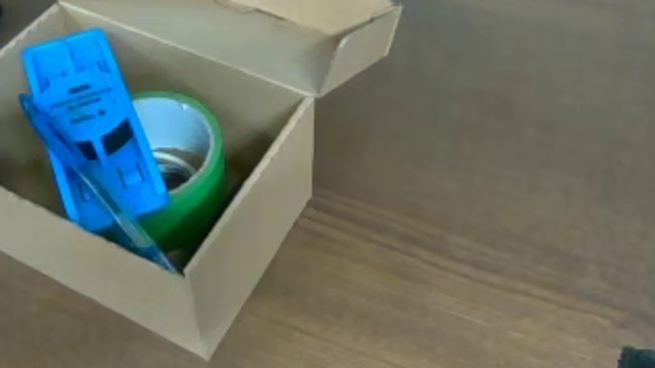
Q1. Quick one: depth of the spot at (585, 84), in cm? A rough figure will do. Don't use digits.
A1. Fifty-five centimetres

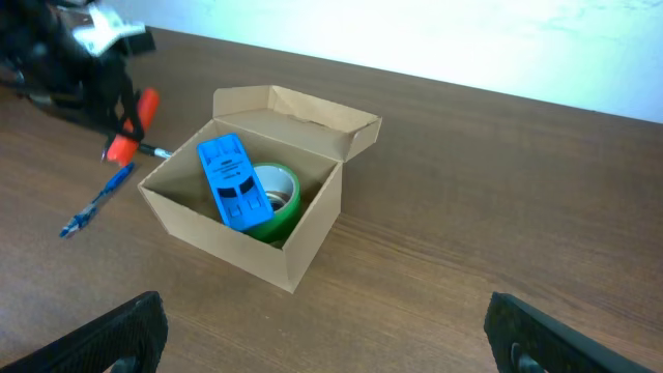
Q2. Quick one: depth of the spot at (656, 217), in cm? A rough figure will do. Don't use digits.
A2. Forty-seven centimetres

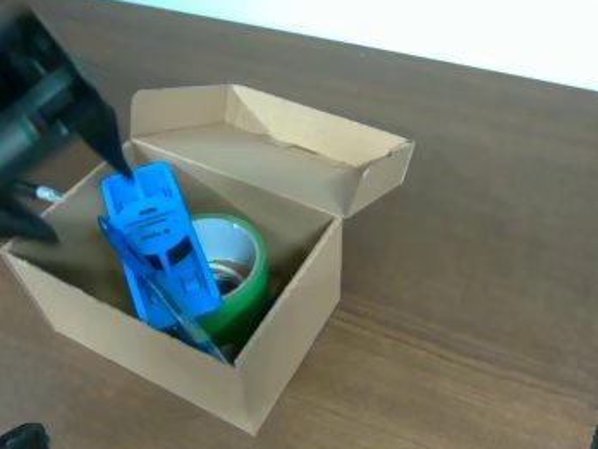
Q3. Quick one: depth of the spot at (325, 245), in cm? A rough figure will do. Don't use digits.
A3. Thirty-eight centimetres

